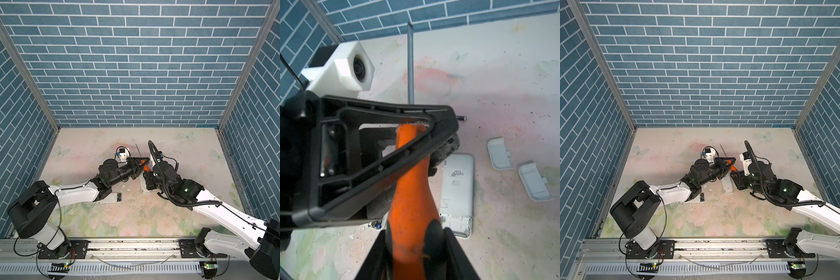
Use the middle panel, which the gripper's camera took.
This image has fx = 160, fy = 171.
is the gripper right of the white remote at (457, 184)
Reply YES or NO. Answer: NO
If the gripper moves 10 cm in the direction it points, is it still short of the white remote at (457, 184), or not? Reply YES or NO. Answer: YES
